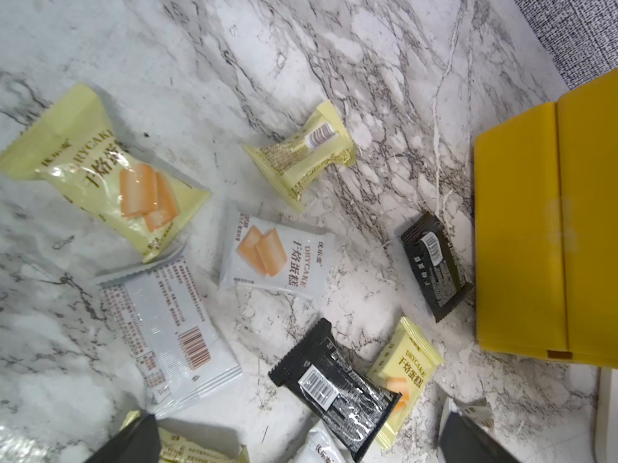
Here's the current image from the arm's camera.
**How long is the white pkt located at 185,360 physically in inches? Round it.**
3 inches

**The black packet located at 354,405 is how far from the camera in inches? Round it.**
8 inches

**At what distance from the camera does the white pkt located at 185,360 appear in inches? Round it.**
7 inches

